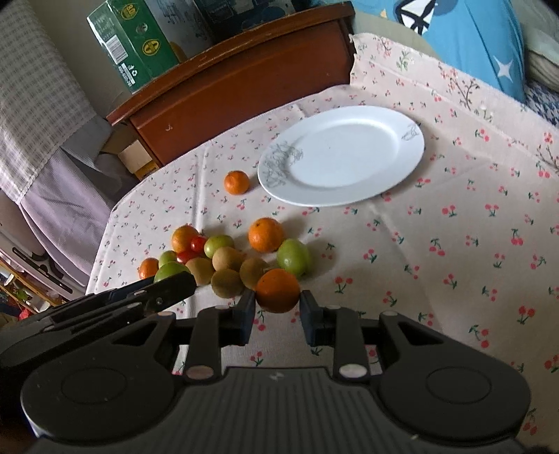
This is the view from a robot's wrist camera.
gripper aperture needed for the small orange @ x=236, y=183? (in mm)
About 32 mm

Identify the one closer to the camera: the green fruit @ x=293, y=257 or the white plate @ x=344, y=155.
The green fruit

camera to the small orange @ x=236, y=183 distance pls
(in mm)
About 306 mm

